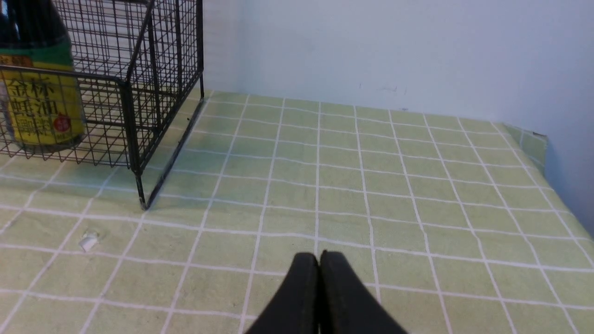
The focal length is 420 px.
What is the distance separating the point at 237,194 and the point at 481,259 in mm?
217

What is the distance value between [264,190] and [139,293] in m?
0.146

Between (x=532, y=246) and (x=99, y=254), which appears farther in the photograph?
(x=532, y=246)

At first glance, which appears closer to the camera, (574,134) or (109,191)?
(109,191)

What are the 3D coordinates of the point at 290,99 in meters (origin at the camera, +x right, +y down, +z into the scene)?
(-0.021, -0.101, 0.562)

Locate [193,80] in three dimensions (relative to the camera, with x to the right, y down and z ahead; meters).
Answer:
(-0.131, -0.110, 0.490)

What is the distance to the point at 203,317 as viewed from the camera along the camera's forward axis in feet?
0.905

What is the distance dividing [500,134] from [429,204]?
0.209 metres

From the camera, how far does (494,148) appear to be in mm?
513

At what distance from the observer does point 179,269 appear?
306 mm

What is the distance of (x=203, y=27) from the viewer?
48.3 centimetres

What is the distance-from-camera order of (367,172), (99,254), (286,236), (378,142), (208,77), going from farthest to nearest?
(208,77) → (378,142) → (367,172) → (286,236) → (99,254)

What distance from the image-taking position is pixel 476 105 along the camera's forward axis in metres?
0.567

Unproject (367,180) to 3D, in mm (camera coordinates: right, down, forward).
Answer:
(63, 6, 426)

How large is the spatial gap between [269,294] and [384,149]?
247 millimetres

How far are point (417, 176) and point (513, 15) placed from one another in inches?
9.28

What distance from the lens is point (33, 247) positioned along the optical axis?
307 millimetres

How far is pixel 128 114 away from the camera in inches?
11.74

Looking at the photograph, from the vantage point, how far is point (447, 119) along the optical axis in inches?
22.23

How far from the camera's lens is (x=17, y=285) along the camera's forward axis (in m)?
0.280

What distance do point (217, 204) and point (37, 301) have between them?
0.482 ft

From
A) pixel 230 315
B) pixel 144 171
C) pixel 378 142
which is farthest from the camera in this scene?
pixel 378 142

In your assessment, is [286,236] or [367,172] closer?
[286,236]
